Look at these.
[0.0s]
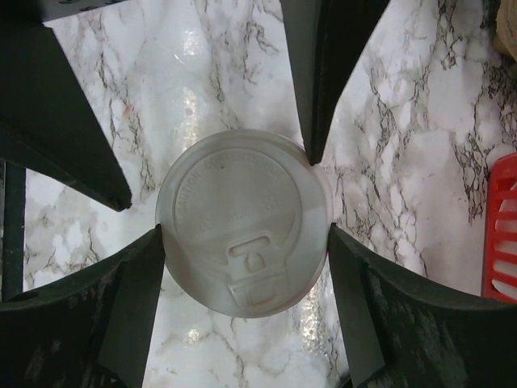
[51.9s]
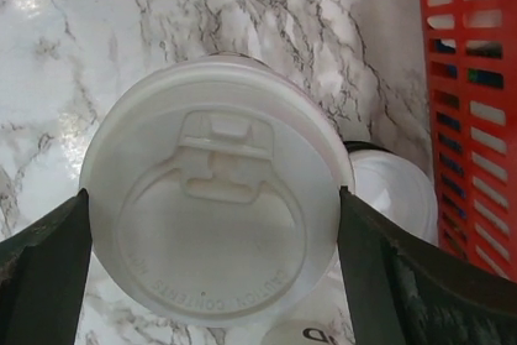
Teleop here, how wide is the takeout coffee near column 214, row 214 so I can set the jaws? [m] 0.080 meters
